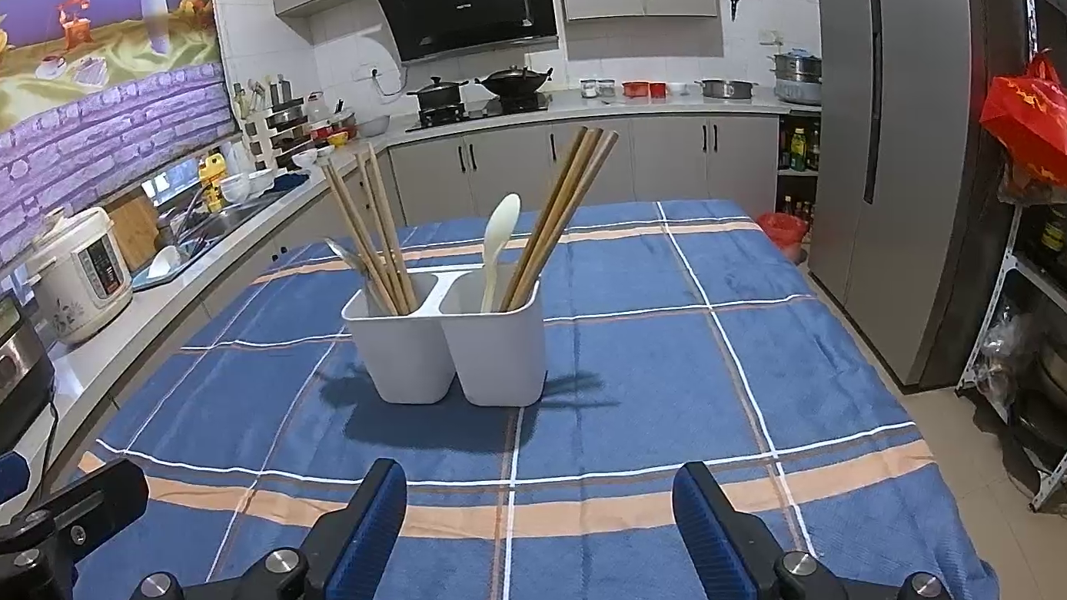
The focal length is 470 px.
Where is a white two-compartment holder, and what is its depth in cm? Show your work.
Location: (412, 356)
Opposite edges: (442, 397), (445, 267)
Apparent size = √((445 - 442)² + (397 - 267)²) = 130 px
Actual size ≈ 10.7 cm
Depth = focal length · actual size / apparent size = 470 · 10.7 / 130 = 38.7 cm
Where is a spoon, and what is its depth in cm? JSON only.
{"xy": [506, 214], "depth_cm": 36.3}
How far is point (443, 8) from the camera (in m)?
1.97
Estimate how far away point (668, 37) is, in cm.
215.7
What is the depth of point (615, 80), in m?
2.34
